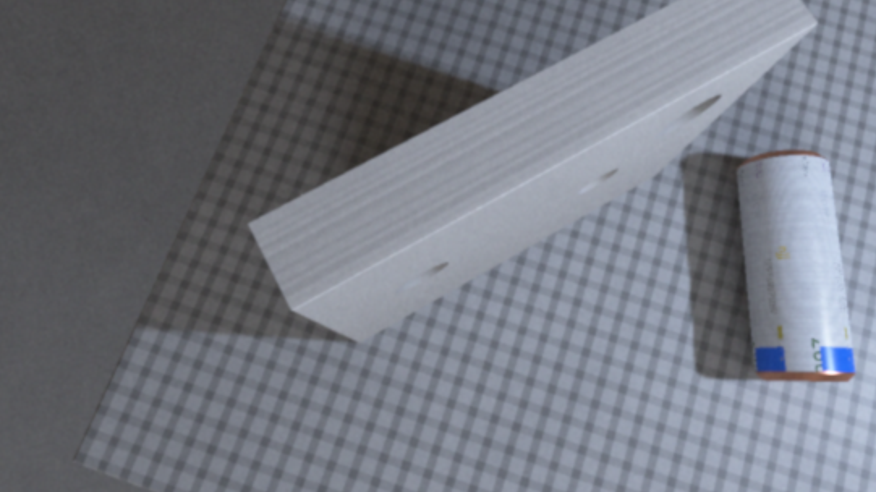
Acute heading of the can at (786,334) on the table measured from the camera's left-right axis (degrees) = 89
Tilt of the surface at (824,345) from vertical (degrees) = 89
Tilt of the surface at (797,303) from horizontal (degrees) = 26
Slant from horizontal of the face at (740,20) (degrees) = 0
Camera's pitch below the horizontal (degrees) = 80
